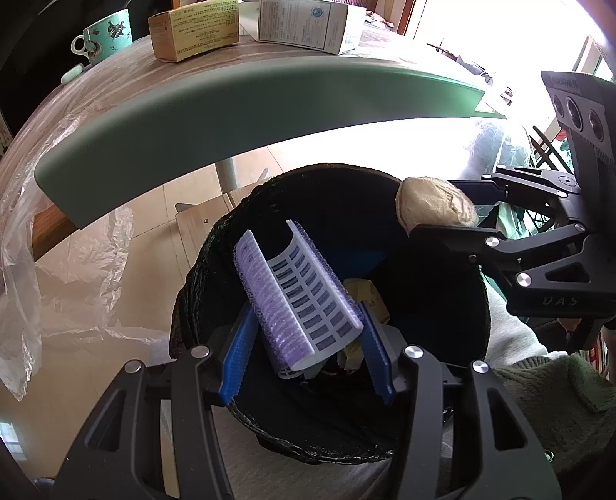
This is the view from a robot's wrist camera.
Comparing how far the point at (116, 269) and the point at (269, 112) are from the camera, the farther is the point at (116, 269).
The real-world distance between the point at (509, 252) and the point at (269, 112) is approximately 4.7 in.
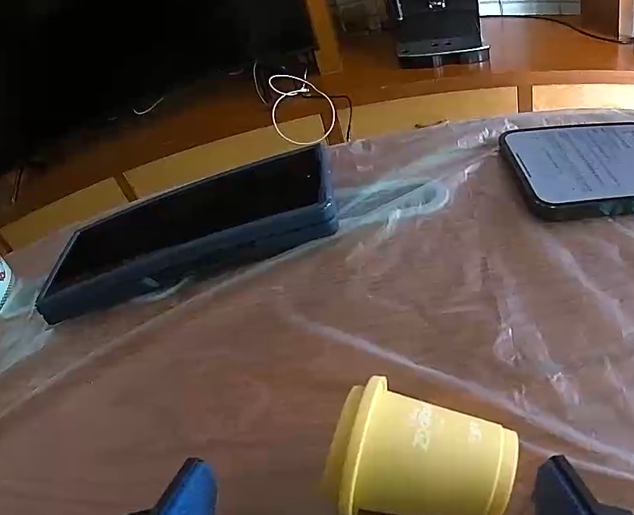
Comparing how far the point at (157, 120) and the point at (151, 241) are from the camera, the farther is the point at (157, 120).
The real-world distance between the point at (195, 235) and the point at (625, 13) is approximately 56.2 in.
